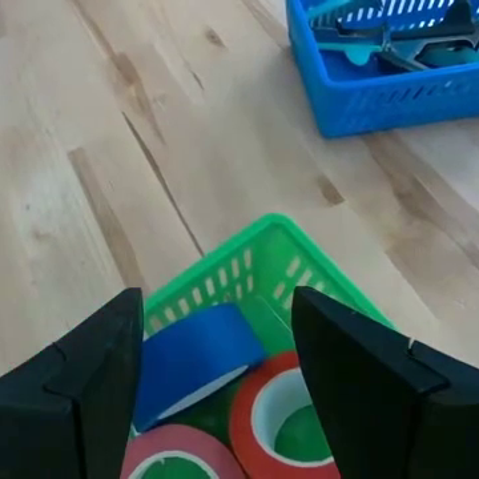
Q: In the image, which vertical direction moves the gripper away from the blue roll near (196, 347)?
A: Up.
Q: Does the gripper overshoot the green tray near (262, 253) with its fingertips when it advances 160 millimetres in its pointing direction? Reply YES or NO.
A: YES.
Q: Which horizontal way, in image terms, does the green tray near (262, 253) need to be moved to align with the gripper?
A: Left.
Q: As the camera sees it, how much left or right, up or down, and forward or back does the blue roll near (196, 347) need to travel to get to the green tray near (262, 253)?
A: 30 millimetres to the right; 33 millimetres up; 32 millimetres forward.
